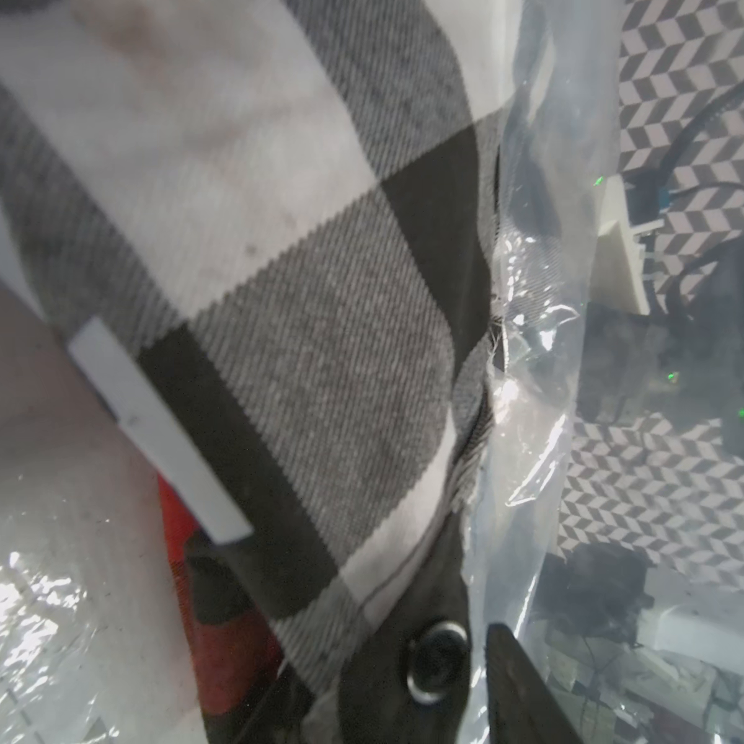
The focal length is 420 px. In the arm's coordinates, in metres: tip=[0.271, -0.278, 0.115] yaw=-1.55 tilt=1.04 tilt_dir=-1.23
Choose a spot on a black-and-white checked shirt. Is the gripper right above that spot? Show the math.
Black-and-white checked shirt: pixel (273, 289)
Where the gripper would land: (366, 615)
Offset right in the image: about -0.027 m
Offset up in the image: about 0.069 m
Image right, in the arm's axes = (cos(yaw), sin(yaw)) = (cos(-1.55), sin(-1.55)) = (0.021, -1.000)
Image up, in the arm's axes = (-sin(yaw), cos(yaw)) = (1.000, 0.021)
Move = offset right * image right + offset up * image up = -0.027 * (0.021, -1.000) + 0.069 * (1.000, 0.021) = (0.068, 0.028) m
New position = tip + move = (0.271, -0.278) + (0.068, 0.028) = (0.339, -0.250) m
Length of the move = sqrt(0.068^2 + 0.028^2) = 0.074 m
Lined up (within 0.02 m)? 0.074 >= 0.02, so no
